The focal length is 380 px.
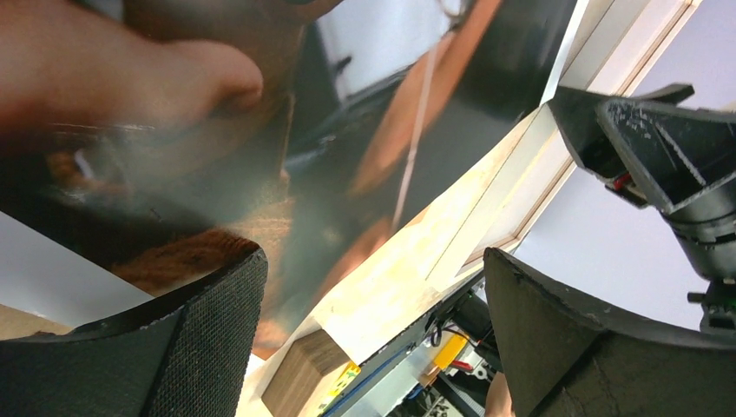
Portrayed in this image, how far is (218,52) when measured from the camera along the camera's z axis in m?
0.088

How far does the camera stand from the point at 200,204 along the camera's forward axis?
0.366 feet

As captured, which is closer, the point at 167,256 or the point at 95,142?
the point at 95,142

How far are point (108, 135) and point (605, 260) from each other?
2.877ft

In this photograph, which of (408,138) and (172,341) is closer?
(172,341)

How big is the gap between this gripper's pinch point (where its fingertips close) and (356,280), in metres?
0.110

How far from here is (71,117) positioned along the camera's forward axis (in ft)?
0.242

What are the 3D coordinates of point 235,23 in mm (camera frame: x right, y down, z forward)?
(-32, -43, 87)

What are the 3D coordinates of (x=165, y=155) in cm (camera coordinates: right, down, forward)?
(-5.3, -1.4, 9.4)

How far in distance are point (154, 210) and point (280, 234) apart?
56 millimetres

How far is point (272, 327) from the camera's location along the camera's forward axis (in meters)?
0.198

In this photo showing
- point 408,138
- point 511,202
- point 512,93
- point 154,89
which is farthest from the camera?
point 511,202

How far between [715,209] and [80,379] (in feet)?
1.150

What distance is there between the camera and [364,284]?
273 mm

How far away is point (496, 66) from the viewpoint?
0.665 ft

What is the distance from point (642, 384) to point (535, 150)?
30.5cm

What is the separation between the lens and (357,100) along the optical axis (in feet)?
0.445

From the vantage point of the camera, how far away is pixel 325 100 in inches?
4.86

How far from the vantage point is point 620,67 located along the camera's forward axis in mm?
460

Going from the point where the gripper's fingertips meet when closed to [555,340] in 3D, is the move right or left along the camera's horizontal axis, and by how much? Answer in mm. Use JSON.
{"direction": "right", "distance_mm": 44}

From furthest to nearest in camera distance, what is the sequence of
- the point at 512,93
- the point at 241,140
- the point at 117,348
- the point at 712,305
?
1. the point at 712,305
2. the point at 512,93
3. the point at 241,140
4. the point at 117,348

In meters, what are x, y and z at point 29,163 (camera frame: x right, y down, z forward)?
(-0.068, -0.009, 0.073)

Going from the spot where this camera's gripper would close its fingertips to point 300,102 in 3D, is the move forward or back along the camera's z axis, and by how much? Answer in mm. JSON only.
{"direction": "back", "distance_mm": 33}

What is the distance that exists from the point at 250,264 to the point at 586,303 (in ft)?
0.335

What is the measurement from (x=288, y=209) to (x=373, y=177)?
4.9 cm

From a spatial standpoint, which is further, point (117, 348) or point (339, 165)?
point (339, 165)

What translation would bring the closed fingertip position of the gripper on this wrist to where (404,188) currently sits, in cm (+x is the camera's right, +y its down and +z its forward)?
(1.7, -3.1, 6.3)
